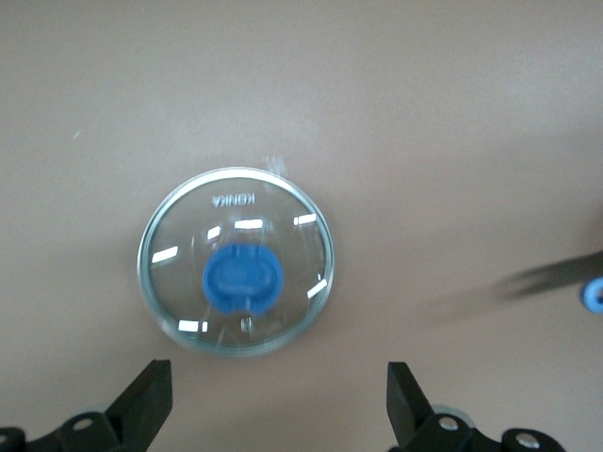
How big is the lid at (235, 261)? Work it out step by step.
Physical size ≈ 17.1 cm
Edge pixels: (138, 261), (333, 261)
Size in the image = 333 - 138 = 195 px
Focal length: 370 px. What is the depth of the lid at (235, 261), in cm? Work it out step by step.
Distance = focal length * physical size / size in the image = 370 * 17.1 / 195 = 32.4 cm
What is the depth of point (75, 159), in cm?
29.4
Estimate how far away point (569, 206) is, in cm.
39.6
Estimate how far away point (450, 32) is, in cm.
34.1
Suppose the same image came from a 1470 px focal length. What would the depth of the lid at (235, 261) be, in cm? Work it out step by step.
Distance = focal length * physical size / size in the image = 1470 * 17.1 / 195 = 128.9 cm
